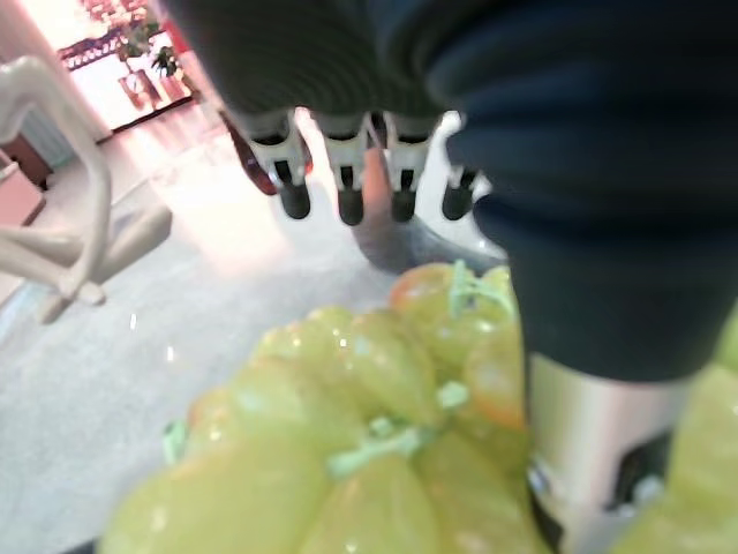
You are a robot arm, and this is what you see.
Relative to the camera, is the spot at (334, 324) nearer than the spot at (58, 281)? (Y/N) Y
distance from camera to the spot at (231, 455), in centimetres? 6.9
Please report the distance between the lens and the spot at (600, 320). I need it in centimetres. 4.2
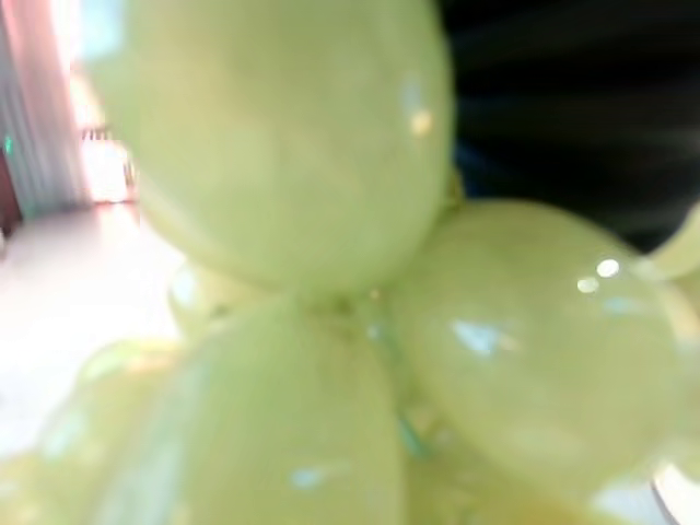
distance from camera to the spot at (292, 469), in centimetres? 8.1
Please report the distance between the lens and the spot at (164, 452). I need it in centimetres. 9.1
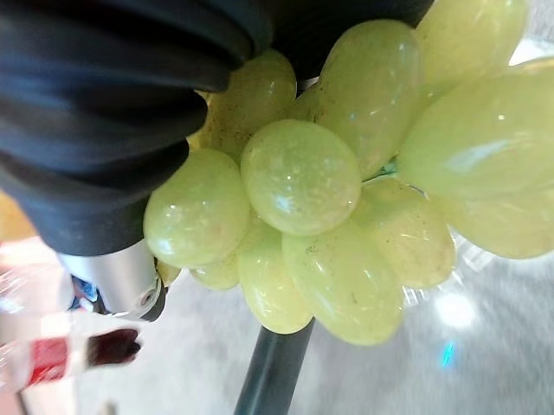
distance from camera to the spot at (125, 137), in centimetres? 5.0
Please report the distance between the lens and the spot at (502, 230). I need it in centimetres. 7.0
